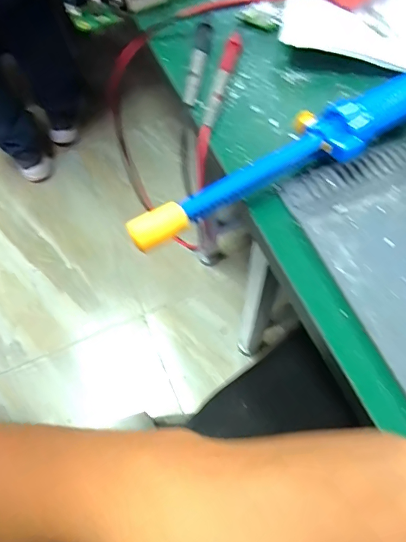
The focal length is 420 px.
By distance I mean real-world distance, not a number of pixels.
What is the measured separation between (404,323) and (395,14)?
0.281 meters

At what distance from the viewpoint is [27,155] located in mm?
1234

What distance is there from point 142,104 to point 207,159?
1.038m

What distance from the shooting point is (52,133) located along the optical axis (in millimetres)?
1309

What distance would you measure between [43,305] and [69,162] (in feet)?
1.573

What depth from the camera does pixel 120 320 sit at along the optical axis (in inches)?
42.76

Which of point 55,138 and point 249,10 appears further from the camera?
point 55,138

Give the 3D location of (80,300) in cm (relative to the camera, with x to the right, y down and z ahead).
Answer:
(-33.1, 7.8, 113.8)

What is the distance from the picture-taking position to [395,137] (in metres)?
0.299

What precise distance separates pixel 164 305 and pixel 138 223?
0.855 m

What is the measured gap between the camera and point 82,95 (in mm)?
1302

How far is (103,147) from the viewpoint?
4.260 feet

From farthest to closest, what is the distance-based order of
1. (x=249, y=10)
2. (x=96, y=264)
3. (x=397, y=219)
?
(x=96, y=264)
(x=249, y=10)
(x=397, y=219)

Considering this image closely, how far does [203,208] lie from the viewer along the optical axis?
0.257 metres

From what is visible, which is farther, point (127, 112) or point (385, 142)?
point (127, 112)

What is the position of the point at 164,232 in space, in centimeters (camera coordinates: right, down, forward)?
(-2.3, -2.3, 25.1)

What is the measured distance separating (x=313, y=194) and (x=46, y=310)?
3.103 feet

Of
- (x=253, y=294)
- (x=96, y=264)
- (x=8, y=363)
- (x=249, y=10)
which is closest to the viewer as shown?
(x=249, y=10)

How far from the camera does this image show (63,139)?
133.2 centimetres

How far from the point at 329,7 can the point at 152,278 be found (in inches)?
32.70

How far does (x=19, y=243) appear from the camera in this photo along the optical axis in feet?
3.957

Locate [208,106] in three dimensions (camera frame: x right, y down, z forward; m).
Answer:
(0.004, -0.122, 0.313)
